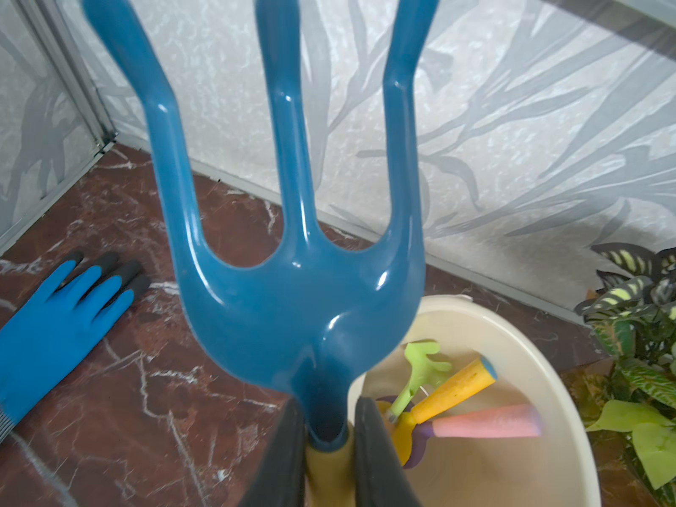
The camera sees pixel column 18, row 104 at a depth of 15 inches.
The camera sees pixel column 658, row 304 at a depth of 10 inches.
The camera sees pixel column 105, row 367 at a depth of 13 inches.
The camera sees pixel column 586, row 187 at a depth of 15 inches.
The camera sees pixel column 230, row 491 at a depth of 12 inches.
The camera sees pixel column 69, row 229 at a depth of 16 inches.
